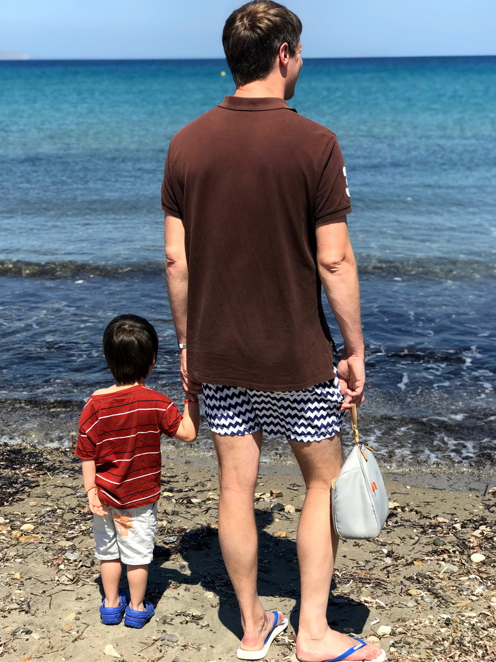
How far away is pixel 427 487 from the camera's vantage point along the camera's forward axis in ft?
15.1

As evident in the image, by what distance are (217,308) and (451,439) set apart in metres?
3.35

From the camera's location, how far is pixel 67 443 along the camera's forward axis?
5.17 meters

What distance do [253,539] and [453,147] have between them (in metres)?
24.5

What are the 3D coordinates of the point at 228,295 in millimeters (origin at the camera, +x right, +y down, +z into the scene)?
(-72, -128, 2564)

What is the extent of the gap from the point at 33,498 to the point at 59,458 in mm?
667

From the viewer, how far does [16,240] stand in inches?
484

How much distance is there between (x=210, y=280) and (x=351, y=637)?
1559 mm

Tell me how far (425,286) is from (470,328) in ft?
6.24

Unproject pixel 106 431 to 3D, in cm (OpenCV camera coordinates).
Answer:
(-57, 41, 285)

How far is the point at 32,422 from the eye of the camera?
5.54 meters

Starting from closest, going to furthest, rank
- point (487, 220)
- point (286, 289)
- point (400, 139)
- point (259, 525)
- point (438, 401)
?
1. point (286, 289)
2. point (259, 525)
3. point (438, 401)
4. point (487, 220)
5. point (400, 139)

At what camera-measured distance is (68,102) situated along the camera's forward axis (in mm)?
43719

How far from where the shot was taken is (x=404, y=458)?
502 centimetres

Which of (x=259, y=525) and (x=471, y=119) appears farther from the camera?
(x=471, y=119)

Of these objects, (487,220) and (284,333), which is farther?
(487,220)

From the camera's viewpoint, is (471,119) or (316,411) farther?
(471,119)

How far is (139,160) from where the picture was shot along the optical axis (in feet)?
72.3

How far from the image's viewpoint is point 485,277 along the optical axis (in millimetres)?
10242

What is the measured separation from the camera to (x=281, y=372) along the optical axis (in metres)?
2.55

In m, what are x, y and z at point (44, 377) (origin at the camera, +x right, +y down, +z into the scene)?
(-1.85, 0.42, 6.45)

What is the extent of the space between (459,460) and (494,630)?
214 cm

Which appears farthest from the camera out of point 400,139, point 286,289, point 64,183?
point 400,139
